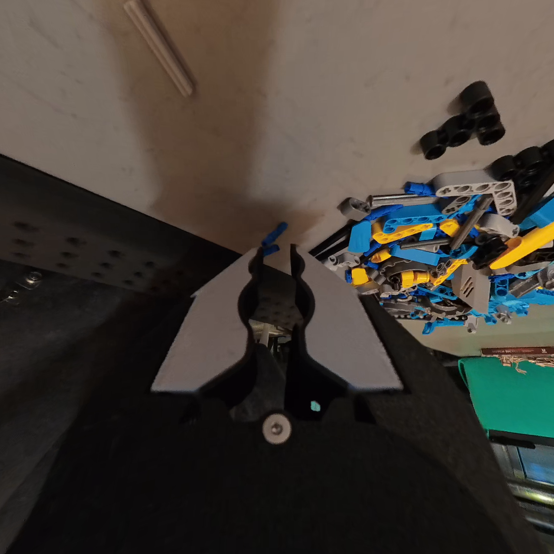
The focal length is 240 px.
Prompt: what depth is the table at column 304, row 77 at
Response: 7.9 cm

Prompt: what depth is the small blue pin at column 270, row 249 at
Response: 18.3 cm

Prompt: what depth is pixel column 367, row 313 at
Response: 8.6 cm

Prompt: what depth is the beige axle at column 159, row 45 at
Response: 6.9 cm

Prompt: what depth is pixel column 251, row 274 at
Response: 10.6 cm

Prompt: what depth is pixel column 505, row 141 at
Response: 9.7 cm

